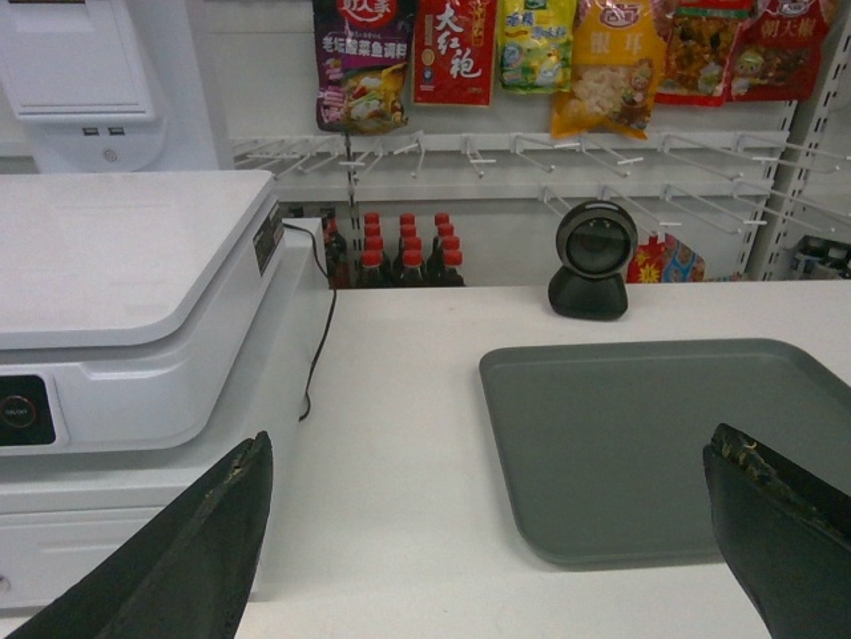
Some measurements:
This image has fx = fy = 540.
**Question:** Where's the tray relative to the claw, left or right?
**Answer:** Right

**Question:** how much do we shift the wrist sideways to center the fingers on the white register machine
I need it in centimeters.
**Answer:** 14.2 centimetres left

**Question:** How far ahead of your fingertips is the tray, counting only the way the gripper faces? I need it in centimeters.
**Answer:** Approximately 28.7 centimetres

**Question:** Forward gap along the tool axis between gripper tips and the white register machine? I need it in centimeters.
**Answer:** Approximately 15.6 centimetres

